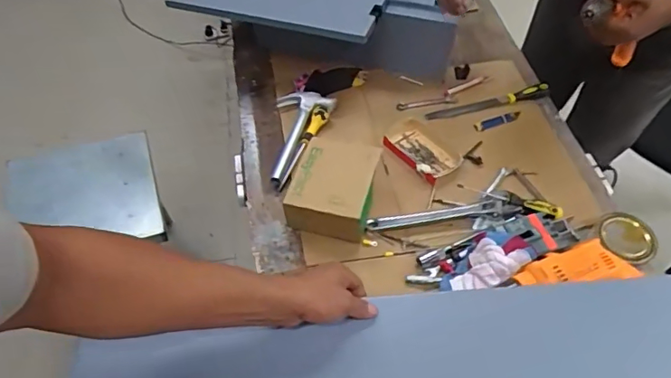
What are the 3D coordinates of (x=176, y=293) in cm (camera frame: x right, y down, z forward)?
(-15.1, 9.9, 49.8)

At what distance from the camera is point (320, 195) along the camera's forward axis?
0.93 metres

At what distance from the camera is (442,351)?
0.62m

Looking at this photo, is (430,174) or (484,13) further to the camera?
(484,13)

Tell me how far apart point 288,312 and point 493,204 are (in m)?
0.55

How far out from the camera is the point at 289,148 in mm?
1087

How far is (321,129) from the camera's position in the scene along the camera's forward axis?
113.1cm

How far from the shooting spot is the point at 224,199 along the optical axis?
85.99 inches

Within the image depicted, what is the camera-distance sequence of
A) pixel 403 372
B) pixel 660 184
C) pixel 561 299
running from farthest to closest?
1. pixel 660 184
2. pixel 561 299
3. pixel 403 372

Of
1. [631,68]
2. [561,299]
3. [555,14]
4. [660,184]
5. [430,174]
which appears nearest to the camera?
[561,299]

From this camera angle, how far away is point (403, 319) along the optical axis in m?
0.65

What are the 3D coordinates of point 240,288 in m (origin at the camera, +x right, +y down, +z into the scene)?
(-0.096, 0.101, 0.527)

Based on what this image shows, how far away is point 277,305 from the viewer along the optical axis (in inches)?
21.35

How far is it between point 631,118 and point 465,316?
33.29 inches

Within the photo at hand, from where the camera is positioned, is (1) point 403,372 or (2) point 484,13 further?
(2) point 484,13

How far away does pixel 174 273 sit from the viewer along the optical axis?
19.61 inches

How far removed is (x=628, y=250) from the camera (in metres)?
0.92

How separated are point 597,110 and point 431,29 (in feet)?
1.54

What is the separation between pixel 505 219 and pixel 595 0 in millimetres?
392

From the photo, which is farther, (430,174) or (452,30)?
(452,30)

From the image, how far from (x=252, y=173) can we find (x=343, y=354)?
1.812ft

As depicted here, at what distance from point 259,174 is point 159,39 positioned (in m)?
1.90

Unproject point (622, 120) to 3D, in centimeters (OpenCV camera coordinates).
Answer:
(68.7, -16.3, 125.2)
